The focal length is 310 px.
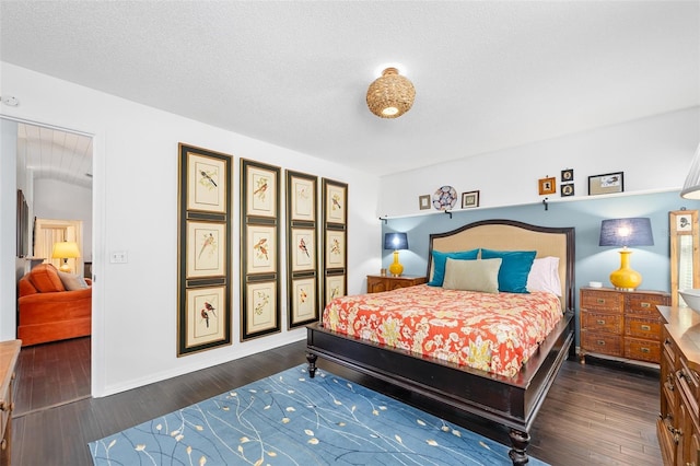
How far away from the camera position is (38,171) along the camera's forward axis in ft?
20.0

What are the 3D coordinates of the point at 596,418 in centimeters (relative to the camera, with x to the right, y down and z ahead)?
(171, 129, 218)

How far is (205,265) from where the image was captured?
3250 millimetres

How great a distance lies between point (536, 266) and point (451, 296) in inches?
49.8

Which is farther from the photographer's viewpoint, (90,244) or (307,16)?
(90,244)

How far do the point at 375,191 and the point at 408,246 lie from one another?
1.15 m

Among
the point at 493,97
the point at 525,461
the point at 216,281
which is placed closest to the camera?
the point at 525,461

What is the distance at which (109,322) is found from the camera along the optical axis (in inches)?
104

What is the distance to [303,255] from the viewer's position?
425 cm

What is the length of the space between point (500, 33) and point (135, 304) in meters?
3.49

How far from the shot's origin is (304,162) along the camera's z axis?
14.1ft

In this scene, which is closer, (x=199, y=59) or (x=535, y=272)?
(x=199, y=59)

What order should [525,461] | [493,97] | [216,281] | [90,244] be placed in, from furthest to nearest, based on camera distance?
[90,244]
[216,281]
[493,97]
[525,461]

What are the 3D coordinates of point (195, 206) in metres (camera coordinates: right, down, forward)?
(-1.57, -0.27, 3.18)

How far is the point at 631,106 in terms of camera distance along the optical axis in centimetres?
296

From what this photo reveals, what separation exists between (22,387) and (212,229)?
79.1 inches

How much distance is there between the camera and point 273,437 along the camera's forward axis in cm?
200

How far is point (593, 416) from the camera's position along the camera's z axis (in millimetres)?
2209

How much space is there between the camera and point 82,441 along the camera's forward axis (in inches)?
77.4

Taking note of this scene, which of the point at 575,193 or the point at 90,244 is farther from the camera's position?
the point at 90,244

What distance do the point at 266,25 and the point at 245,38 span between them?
20 centimetres

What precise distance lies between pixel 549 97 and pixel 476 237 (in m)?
2.03

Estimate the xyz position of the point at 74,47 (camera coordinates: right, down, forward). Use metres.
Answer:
(-1.81, -1.22, 2.06)
